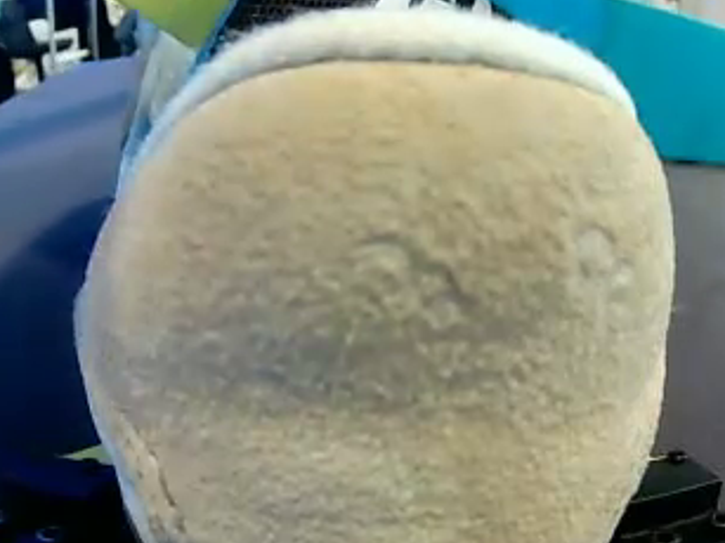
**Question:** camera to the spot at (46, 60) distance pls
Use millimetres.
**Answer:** Somewhere near 2763 millimetres.

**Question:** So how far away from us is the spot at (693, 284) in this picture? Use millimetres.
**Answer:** Somewhere near 221 millimetres.

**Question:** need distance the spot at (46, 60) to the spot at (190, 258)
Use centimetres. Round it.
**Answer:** Just about 381 centimetres.

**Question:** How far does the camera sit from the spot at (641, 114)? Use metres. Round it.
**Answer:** Approximately 0.37 metres.

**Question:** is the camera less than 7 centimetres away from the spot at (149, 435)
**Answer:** yes

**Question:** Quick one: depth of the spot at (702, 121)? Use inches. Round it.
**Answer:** Estimated at 15 inches.

